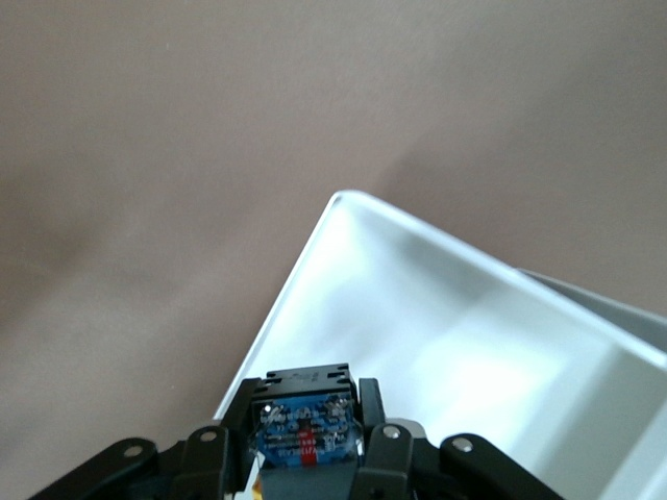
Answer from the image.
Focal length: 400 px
[request] How far does the point at (301, 30) lie from the point of view of this shot, in centimetres?
[reply] 25.5
[request] Need to know how much deeper the point at (570, 66) is than the point at (324, 408). Answer in centimetres.
[reply] 14.3
[request] Distance between the point at (227, 295) and the point at (392, 373) please
Answer in centimetres.
[reply] 12.7
[request] Range to the point at (227, 295), in centimetres?
[reply] 27.9
